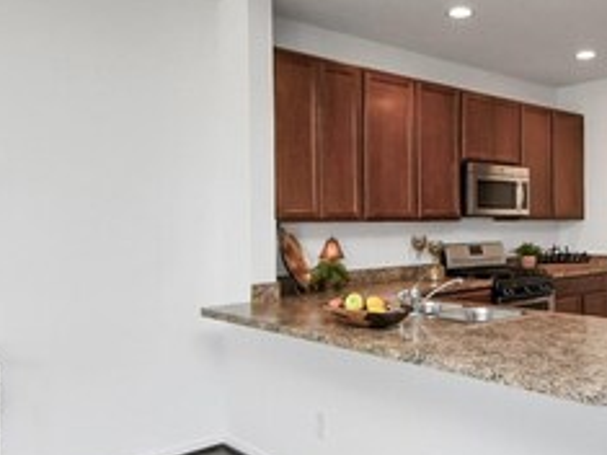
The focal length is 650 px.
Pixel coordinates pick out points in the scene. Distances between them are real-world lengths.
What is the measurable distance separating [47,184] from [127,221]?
0.42m

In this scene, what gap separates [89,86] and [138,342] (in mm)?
1384

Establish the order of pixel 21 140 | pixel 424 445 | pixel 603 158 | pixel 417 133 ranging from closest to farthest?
pixel 424 445, pixel 21 140, pixel 417 133, pixel 603 158

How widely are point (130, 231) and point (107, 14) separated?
116 cm

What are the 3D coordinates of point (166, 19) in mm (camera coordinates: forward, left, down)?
(3889, 710, -1176)

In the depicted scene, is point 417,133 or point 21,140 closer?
point 21,140

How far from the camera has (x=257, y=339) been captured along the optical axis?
12.4ft

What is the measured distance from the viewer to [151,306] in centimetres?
387

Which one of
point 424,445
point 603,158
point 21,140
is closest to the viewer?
point 424,445

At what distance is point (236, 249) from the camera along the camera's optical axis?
3.87 m

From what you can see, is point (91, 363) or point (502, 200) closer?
point (91, 363)

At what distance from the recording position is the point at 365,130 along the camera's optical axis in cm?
434

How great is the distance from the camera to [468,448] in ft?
7.83

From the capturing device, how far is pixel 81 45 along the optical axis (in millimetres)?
3669

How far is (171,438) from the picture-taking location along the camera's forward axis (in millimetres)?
3928

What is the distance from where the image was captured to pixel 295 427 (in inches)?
135

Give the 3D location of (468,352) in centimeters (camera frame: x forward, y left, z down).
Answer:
(209, -56, 41)

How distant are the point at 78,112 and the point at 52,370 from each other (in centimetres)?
131

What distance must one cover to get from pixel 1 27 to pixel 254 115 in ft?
4.06

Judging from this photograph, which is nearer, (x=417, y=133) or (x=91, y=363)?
(x=91, y=363)

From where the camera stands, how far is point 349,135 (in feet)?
14.1

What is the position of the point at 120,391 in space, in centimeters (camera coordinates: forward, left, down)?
(378, 91, 87)

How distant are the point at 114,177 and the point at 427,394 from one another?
211 centimetres
